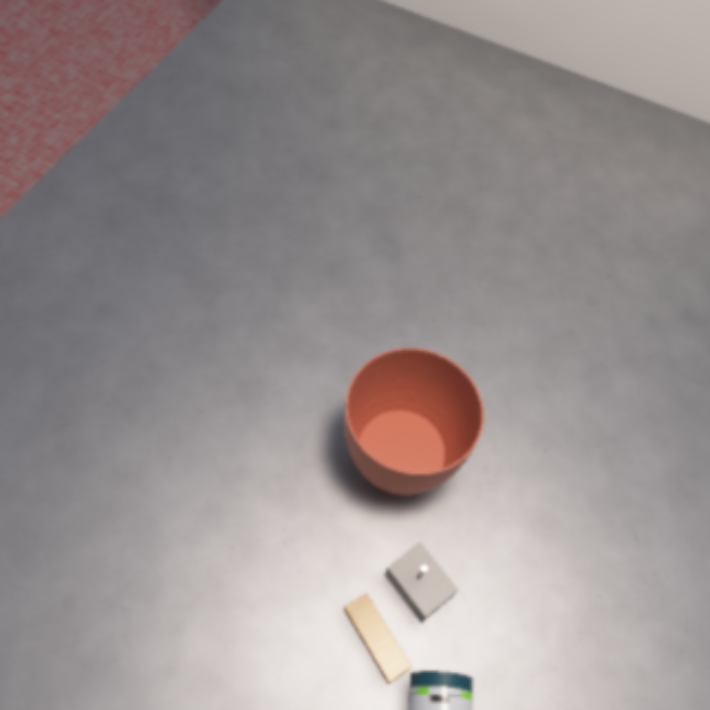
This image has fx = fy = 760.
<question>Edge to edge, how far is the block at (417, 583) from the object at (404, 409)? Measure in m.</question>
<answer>0.055</answer>
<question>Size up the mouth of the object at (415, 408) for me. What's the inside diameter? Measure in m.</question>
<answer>0.157</answer>
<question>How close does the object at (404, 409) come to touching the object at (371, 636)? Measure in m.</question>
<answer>0.117</answer>
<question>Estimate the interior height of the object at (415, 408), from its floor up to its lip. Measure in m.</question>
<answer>0.124</answer>
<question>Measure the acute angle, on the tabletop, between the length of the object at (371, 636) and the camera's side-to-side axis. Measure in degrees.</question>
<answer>58</answer>
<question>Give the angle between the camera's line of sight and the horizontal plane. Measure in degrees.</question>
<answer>60</answer>
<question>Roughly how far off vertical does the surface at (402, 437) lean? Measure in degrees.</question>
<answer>90</answer>
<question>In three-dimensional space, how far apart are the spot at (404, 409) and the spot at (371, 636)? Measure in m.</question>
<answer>0.290</answer>
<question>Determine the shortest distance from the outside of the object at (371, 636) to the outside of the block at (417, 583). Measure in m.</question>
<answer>0.032</answer>
